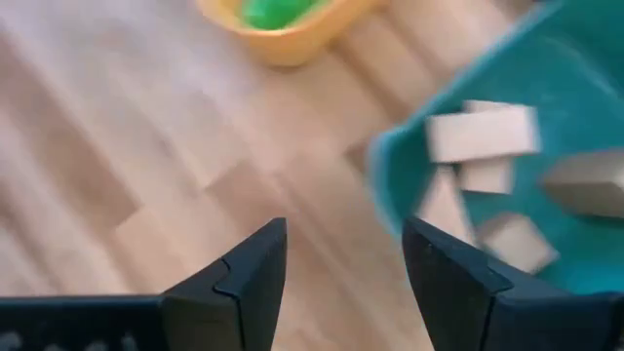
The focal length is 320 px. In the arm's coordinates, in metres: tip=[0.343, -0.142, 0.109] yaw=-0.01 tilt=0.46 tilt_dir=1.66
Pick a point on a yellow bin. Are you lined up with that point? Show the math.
Yellow bin: pixel (285, 47)
Where the gripper would land: (340, 218)
Gap right in the picture ~ -0.032 m
Gap up in the picture ~ 0.097 m
Picture right, in the arm's axes = (cos(yaw), sin(yaw)) = (cos(-0.01), sin(-0.01)) = (1.000, -0.010)
Picture up, in the arm's axes = (-sin(yaw), cos(yaw)) = (0.010, 1.000)
Move = gap right * picture right + gap up * picture up = -0.032 * (1.000, -0.010) + 0.097 * (0.010, 1.000) = (-0.031, 0.097) m
Target = tip + move = (0.343, -0.142) + (-0.031, 0.097) = (0.312, -0.045) m
Distance to move = sqrt((-0.031)**2 + 0.097**2) = 0.102 m
Lined up (within 0.02 m)? 0.102 >= 0.02, so no
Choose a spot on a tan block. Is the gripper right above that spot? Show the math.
Tan block: pixel (486, 135)
Where the gripper would land: (340, 218)
Gap right in the picture ~ 0.090 m
Gap up in the picture ~ 0.053 m
Picture right, in the arm's axes = (cos(yaw), sin(yaw)) = (cos(-0.01), sin(-0.01)) = (1.000, -0.010)
Picture up, in the arm's axes = (-sin(yaw), cos(yaw)) = (0.010, 1.000)
Move = gap right * picture right + gap up * picture up = 0.090 * (1.000, -0.010) + 0.053 * (0.010, 1.000) = (0.091, 0.052) m
Target = tip + move = (0.343, -0.142) + (0.091, 0.052) = (0.434, -0.090) m
Distance to move = sqrt(0.091**2 + 0.052**2) = 0.105 m
Lined up (within 0.02 m)? 0.105 >= 0.02, so no
